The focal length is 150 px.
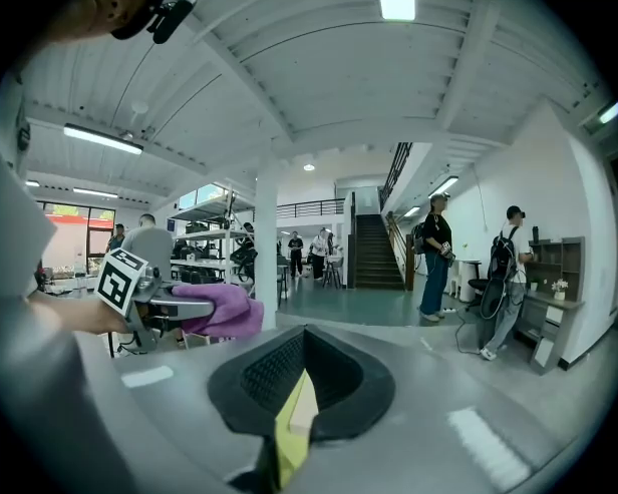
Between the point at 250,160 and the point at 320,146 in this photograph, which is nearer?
the point at 320,146

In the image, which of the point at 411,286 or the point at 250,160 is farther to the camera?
the point at 411,286

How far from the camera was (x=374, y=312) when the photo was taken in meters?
2.067

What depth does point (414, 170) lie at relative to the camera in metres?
2.294

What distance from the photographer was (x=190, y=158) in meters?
2.114

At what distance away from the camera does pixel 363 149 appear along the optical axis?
619.5 cm

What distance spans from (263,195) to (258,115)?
1.064 m

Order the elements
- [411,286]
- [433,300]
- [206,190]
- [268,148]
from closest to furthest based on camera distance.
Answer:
1. [433,300]
2. [268,148]
3. [411,286]
4. [206,190]

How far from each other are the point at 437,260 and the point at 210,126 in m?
3.514

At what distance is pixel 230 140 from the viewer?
6.228ft

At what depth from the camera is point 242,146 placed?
208.8 centimetres

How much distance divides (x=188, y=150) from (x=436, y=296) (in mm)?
4388

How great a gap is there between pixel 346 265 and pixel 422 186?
279.1 centimetres

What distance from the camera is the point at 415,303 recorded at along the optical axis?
226.9 centimetres

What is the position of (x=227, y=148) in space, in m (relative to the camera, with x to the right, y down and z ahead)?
(-1.343, -1.637, 2.081)

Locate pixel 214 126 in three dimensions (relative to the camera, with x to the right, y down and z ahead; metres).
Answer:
(-1.273, -1.643, 1.541)

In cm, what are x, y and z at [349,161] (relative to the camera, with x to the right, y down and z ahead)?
(196.8, -413.4, 669.6)

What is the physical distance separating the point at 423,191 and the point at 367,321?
3863 millimetres

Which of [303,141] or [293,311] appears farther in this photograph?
[293,311]

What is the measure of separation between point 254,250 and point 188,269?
1.382m

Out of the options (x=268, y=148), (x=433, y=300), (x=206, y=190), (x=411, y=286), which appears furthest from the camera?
(x=206, y=190)

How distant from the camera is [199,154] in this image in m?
2.077

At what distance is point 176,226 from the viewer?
473.1 cm
